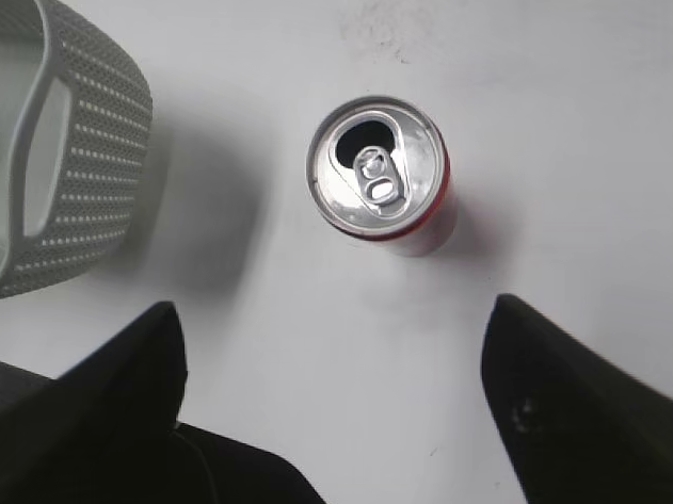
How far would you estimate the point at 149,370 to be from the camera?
10.0cm

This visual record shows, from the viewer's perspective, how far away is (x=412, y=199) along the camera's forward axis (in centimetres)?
17.6

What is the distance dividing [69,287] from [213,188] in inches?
4.95

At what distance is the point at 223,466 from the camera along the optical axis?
0.34 meters

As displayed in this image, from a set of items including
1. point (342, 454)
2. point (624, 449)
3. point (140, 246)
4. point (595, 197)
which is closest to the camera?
point (624, 449)

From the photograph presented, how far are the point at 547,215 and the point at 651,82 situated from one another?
9.1 cm

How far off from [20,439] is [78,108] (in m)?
0.20

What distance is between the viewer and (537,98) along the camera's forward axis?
29.9cm

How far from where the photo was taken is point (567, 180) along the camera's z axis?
292 millimetres

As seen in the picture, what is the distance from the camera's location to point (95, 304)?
1.191 feet

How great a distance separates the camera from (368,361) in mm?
314

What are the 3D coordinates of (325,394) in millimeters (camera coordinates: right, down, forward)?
(-6, 86, 320)

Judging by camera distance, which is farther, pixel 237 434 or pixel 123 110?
pixel 237 434

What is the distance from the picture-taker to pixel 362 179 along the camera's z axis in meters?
0.18

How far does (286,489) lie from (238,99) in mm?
249

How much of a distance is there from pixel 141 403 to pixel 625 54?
0.31 m

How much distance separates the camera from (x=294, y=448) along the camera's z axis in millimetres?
324

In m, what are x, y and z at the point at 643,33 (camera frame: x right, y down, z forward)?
(0.170, -0.121, 0.287)

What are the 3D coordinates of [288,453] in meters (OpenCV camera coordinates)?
(-0.029, 0.122, 0.325)

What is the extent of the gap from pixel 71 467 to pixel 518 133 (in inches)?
11.22

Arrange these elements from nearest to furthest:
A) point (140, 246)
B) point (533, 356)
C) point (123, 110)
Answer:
point (533, 356)
point (123, 110)
point (140, 246)

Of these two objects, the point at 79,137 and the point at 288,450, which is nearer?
the point at 79,137

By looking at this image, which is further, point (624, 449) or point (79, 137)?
point (79, 137)
